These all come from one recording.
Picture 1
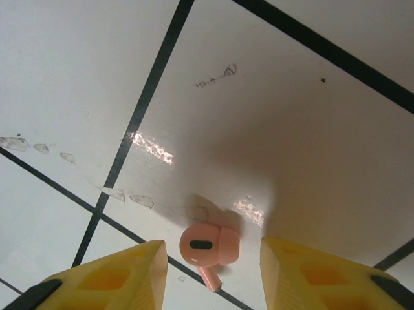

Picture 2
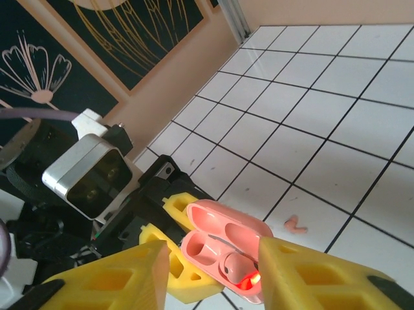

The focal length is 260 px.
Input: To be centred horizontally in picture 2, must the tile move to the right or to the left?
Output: left
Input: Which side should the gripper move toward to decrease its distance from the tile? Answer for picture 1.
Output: left
